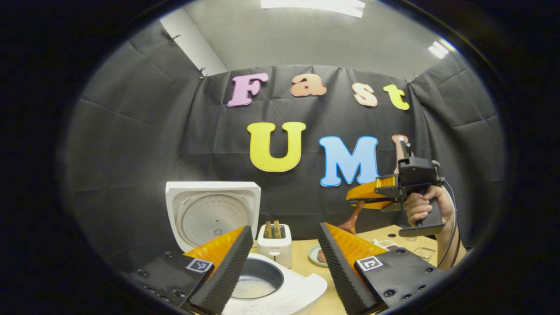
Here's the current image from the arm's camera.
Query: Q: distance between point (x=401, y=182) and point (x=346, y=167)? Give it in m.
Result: Roughly 0.660 m
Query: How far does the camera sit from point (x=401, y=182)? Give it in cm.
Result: Roughly 17.3 cm
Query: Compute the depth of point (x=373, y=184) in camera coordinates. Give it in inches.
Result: Roughly 8.1 in
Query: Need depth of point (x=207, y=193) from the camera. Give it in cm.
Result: Roughly 29.6 cm
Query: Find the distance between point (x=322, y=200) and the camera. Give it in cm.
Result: Roughly 78.7 cm
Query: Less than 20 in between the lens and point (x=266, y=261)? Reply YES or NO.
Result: YES
